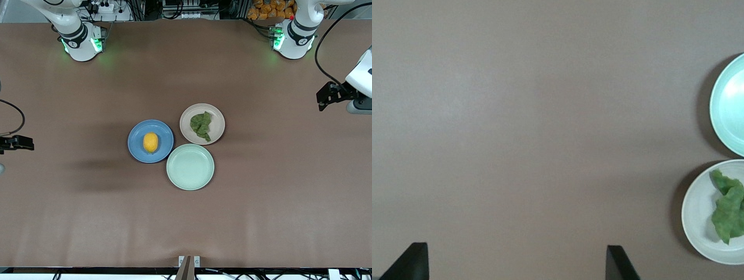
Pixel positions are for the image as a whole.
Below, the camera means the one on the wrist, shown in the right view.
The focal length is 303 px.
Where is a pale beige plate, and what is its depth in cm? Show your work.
Location: (698, 221)
Edge pixels: (732, 159), (732, 264)
Apparent size = 264 - 159 = 105 px
Real size ≈ 19.9 cm
Distance from the camera = focal length * real size / apparent size = 303 * 19.9 / 105 = 57.4 cm
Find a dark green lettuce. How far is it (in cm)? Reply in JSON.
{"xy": [735, 210], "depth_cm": 53.9}
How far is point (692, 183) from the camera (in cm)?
55.0
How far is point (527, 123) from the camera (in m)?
0.570
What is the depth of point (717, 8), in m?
0.536
